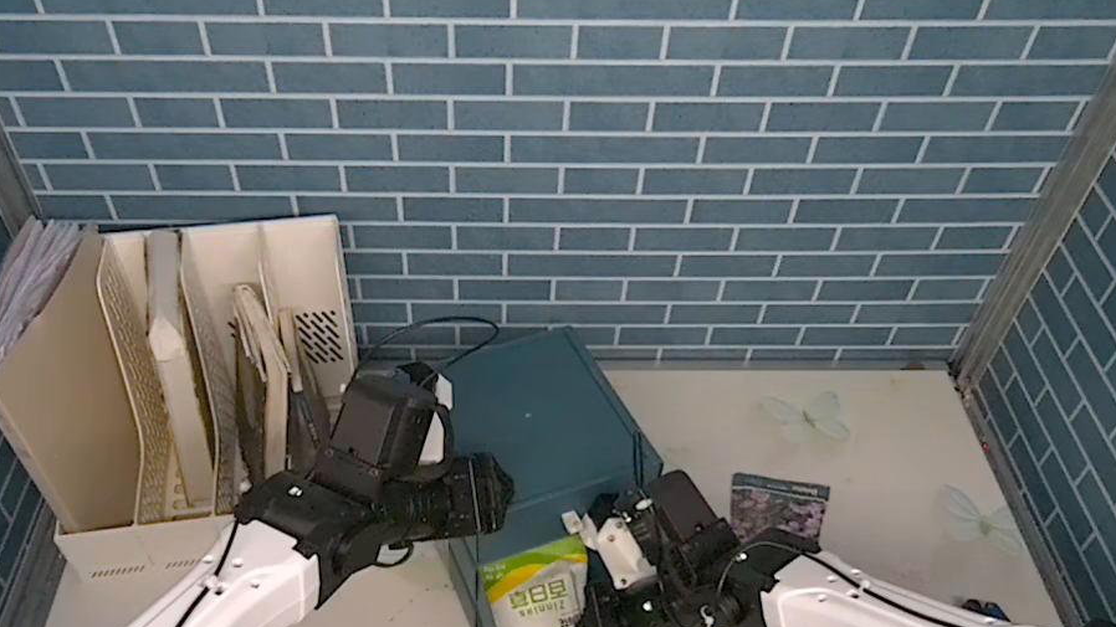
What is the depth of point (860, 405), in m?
1.22
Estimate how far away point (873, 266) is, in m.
1.16
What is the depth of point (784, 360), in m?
1.28
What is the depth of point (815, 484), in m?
1.11
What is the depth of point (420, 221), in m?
1.10
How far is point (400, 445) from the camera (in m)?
0.65
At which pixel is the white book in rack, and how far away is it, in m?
(169, 333), 0.889 m
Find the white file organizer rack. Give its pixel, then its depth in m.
(247, 349), 0.961 m
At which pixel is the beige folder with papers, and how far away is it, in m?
(55, 371), 0.968 m
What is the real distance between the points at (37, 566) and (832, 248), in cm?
103.7
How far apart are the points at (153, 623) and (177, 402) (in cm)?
48.5
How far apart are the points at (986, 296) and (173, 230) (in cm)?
100.8
